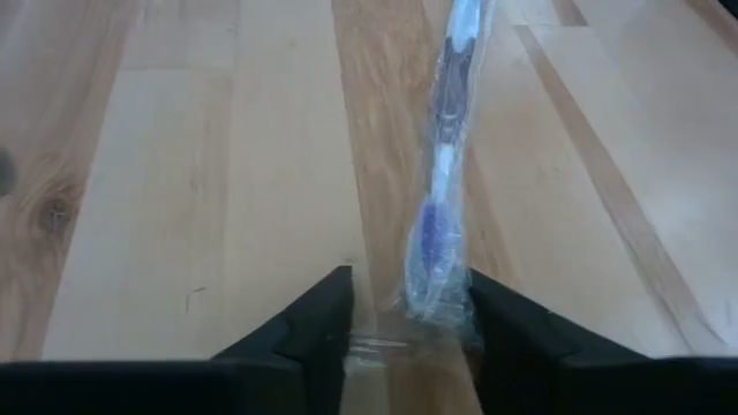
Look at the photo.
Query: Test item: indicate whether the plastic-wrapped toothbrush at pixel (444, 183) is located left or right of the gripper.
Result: Right
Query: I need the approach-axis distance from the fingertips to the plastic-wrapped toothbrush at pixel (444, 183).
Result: Around 1.2 in
